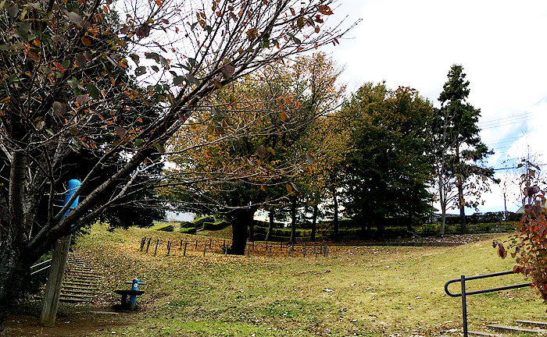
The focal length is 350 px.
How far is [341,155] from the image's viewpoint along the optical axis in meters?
22.2

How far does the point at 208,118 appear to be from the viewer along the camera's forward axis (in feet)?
7.60

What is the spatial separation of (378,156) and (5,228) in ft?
79.7

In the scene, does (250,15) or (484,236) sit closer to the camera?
(250,15)

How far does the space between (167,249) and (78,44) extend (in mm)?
17189

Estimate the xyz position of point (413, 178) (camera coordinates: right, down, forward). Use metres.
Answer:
(9.59, 0.67, 24.17)

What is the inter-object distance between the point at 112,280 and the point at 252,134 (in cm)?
1337

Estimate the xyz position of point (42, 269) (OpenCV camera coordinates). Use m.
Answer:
(-6.78, 2.97, 10.39)

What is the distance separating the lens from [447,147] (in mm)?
26547

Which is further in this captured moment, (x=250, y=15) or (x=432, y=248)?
(x=432, y=248)

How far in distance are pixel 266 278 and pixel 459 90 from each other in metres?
23.1

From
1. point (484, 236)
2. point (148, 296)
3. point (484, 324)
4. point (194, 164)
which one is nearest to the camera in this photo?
point (484, 324)

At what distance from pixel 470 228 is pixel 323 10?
2865 cm

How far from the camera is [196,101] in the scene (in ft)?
9.30

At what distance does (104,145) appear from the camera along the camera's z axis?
8938 millimetres

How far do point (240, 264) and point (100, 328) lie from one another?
7.55 meters

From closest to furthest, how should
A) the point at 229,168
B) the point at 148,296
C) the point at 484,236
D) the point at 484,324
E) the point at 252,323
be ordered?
the point at 229,168 < the point at 484,324 < the point at 252,323 < the point at 148,296 < the point at 484,236

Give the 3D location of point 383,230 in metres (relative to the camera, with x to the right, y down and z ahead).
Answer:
(8.15, 4.61, 26.27)

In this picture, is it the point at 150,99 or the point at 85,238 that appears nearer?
the point at 150,99

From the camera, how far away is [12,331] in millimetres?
7176

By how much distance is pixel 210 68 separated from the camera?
10.2 feet

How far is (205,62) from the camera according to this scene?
3.39m

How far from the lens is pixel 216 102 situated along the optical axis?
13.5ft
